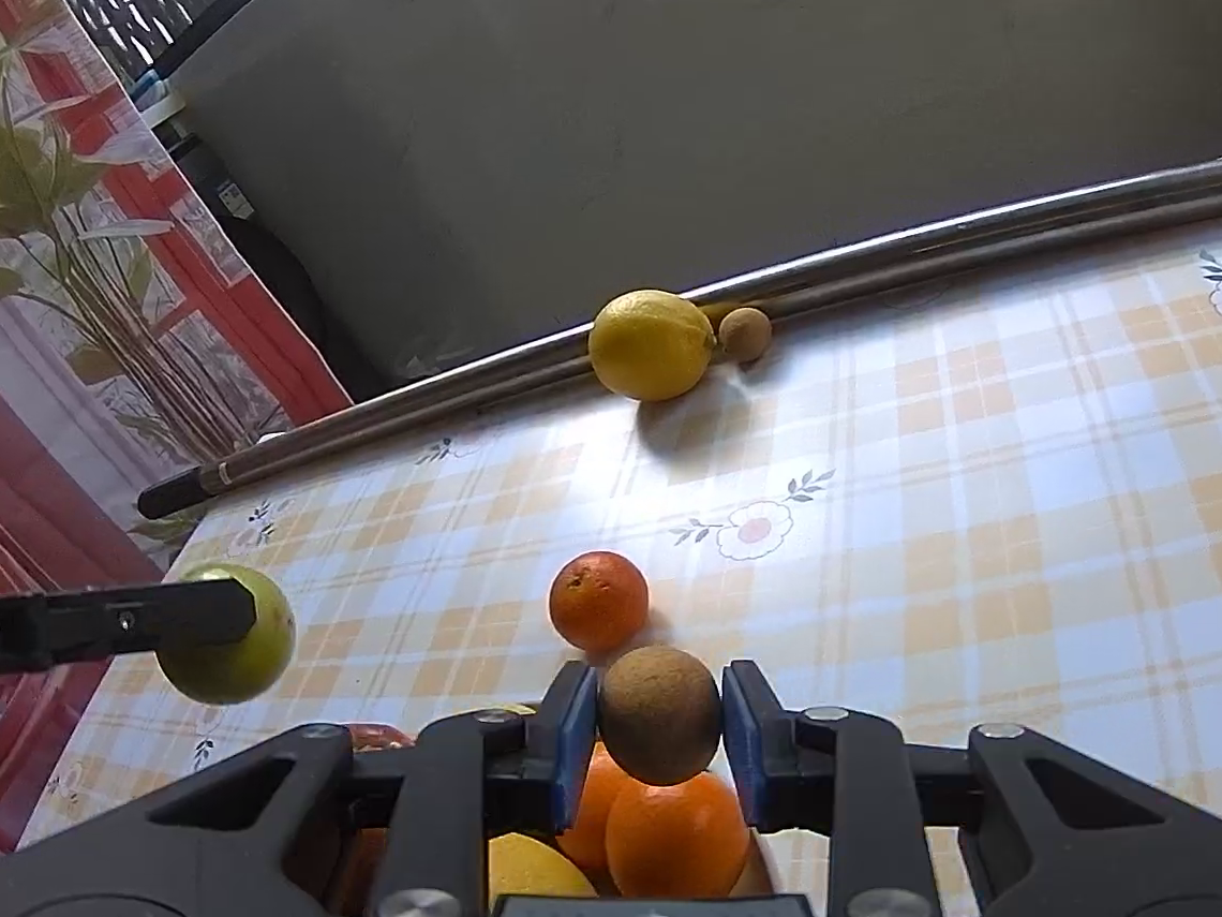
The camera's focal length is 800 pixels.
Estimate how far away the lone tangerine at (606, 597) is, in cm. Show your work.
True size ≈ 3.8 cm
Edge pixels: (564, 640), (637, 568)
Size in the image = sqrt((637 - 564)^2 + (640 - 568)^2) = 103 px
Depth = focal length * true size / size in the image = 800 * 3.8 / 103 = 29.5 cm
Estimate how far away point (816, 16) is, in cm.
114.0
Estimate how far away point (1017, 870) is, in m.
0.065
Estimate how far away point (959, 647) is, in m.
0.233
